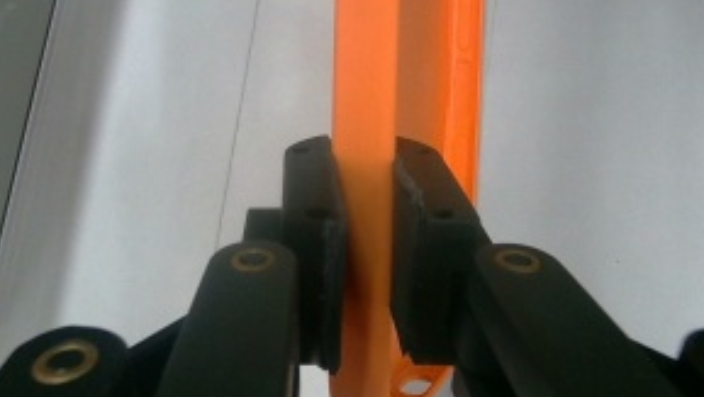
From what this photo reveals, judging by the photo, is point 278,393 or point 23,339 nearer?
point 278,393

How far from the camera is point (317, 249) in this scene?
0.245ft

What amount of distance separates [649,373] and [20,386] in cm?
6.4

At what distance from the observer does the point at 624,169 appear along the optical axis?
0.208 m

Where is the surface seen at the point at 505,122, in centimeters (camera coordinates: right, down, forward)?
(5.8, -2.9, 20.9)

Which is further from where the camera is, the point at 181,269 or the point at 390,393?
the point at 181,269

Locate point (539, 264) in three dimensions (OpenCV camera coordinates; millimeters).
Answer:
(26, 9, 75)

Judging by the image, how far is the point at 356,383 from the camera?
0.316 ft

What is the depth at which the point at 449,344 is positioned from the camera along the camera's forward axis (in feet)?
0.265

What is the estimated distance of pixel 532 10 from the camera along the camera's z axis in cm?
21.8

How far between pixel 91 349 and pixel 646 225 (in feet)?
0.668

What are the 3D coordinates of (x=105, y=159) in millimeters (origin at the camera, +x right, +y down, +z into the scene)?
(-94, -15, 197)

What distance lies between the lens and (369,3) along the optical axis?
0.085m

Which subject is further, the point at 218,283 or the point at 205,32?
the point at 205,32

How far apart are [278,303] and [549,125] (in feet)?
0.568

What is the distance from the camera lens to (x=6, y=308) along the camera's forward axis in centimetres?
18.5

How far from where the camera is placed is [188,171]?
0.198m

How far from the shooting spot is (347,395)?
0.098 m

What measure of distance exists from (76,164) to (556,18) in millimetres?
195

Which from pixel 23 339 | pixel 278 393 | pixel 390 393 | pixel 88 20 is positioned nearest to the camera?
pixel 278 393

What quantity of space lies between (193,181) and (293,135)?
4.2 cm

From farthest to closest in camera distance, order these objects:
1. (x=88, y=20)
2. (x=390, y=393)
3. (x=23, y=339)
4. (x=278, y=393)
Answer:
(x=88, y=20) > (x=23, y=339) > (x=390, y=393) > (x=278, y=393)

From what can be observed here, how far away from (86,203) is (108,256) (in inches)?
0.88
